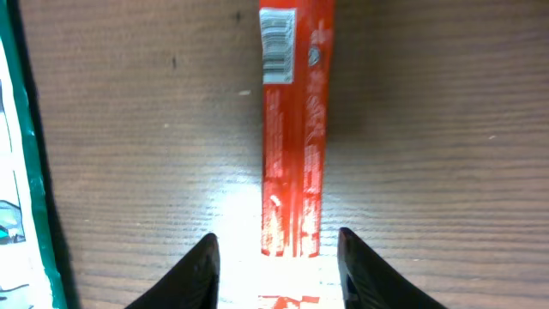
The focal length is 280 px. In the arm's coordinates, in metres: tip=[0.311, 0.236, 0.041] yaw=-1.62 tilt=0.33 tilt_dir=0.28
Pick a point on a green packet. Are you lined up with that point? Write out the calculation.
Green packet: pixel (31, 287)
Spot straight below the gripper: (281, 216)
Offset right in the picture ≈ -0.137 m
Offset up in the picture ≈ -0.046 m
Picture right, in the arm's axes = (cos(yaw), sin(yaw)) = (cos(-1.62), sin(-1.62)) = (-0.049, -0.999)
Picture up, in the arm's axes = (-sin(yaw), cos(yaw)) = (0.999, -0.049)
Move = offset right · picture right + offset up · picture up = -0.137 · (-0.049, -0.999) + (-0.046) · (0.999, -0.049) = (-0.039, 0.139) m
New position = tip + move = (0.311, 0.236) + (-0.039, 0.139) = (0.272, 0.375) m
Length of the move = √((-0.039)² + 0.139²) = 0.144 m
Lined up (within 0.02 m)? 0.144 ≥ 0.02, so no
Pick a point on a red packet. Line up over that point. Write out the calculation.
Red packet: pixel (296, 21)
Spot straight below the gripper: (281, 216)
Offset right in the picture ≈ 0.007 m
Offset up in the picture ≈ 0.089 m
Picture right, in the arm's axes = (cos(yaw), sin(yaw)) = (cos(-1.62), sin(-1.62)) = (-0.049, -0.999)
Picture up, in the arm's axes = (-sin(yaw), cos(yaw)) = (0.999, -0.049)
Move = offset right · picture right + offset up · picture up = 0.007 · (-0.049, -0.999) + 0.089 · (0.999, -0.049) = (0.089, -0.011) m
New position = tip + move = (0.311, 0.236) + (0.089, -0.011) = (0.400, 0.225) m
Length of the move = √(0.089² + (-0.011)²) = 0.090 m
Lined up already (within 0.02 m)? 0.090 ≥ 0.02, so no
